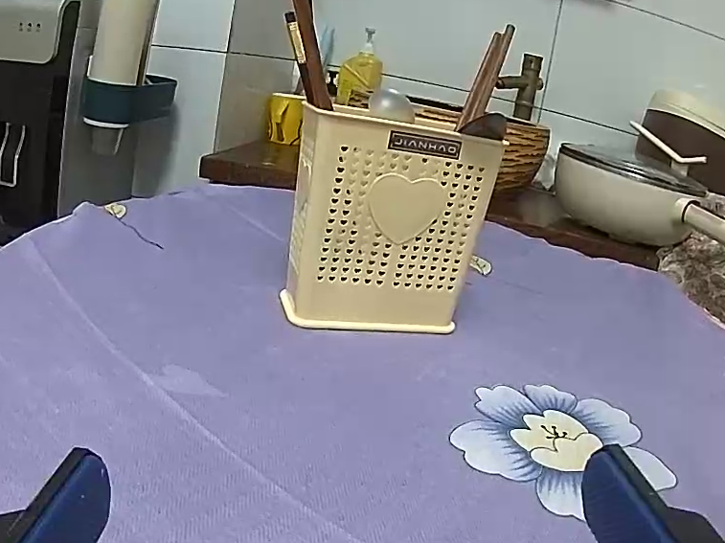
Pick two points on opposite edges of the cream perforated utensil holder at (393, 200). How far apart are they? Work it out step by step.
Real size ≈ 13.5 cm
Edge pixels: (293, 213), (475, 238)
Apparent size = √((475 - 293)² + (238 - 213)²) = 184 px
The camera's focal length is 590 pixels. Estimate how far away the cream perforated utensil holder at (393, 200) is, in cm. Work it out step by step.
Distance = focal length × real size / apparent size = 590 × 13.5 / 184 = 43.3 cm
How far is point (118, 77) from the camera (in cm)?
80.9
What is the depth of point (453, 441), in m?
0.318
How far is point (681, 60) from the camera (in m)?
1.158
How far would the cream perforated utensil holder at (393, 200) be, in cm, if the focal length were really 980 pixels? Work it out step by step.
Distance = focal length × real size / apparent size = 980 × 13.5 / 184 = 71.9 cm
